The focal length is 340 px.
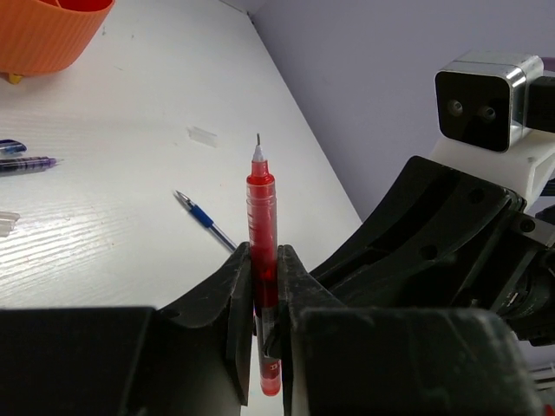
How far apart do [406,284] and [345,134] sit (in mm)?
688

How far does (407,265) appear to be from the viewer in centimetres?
14.4

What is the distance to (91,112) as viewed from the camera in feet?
1.104

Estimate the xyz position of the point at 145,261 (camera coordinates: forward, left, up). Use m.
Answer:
(0.308, 0.123, -0.044)

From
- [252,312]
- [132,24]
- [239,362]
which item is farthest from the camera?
[132,24]

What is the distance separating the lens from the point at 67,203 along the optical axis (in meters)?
0.277

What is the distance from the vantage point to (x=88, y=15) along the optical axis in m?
0.270

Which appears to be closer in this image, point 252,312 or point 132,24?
point 252,312

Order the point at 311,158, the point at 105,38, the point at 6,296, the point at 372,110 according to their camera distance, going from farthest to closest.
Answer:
the point at 372,110, the point at 311,158, the point at 105,38, the point at 6,296

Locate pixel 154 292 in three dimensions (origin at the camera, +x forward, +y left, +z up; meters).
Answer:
(0.301, 0.111, -0.071)

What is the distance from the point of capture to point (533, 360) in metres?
0.686

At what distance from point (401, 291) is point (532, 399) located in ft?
0.429

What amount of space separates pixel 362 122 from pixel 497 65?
25.29 inches

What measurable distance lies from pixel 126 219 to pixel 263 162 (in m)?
0.248

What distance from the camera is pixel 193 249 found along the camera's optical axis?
0.358 m

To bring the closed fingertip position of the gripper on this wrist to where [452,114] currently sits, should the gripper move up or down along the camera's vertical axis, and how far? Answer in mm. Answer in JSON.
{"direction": "up", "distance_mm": 67}

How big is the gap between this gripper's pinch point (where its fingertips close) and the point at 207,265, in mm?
227

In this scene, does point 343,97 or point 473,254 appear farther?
point 343,97

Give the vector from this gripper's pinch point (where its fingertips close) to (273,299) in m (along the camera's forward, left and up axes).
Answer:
(-0.021, -0.003, -0.017)

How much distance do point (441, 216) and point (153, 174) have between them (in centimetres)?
29.8

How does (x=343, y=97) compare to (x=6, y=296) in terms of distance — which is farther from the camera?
(x=343, y=97)

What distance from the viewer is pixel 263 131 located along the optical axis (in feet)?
1.960

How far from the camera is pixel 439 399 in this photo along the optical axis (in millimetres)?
29

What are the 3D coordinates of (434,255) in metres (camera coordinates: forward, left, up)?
(0.146, -0.066, -0.018)

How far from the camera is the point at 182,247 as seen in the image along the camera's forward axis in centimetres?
34.7

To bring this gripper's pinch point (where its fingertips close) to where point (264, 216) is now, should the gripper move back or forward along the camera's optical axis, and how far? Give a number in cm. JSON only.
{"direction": "back", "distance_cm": 3.8}

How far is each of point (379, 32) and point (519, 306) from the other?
0.693 metres
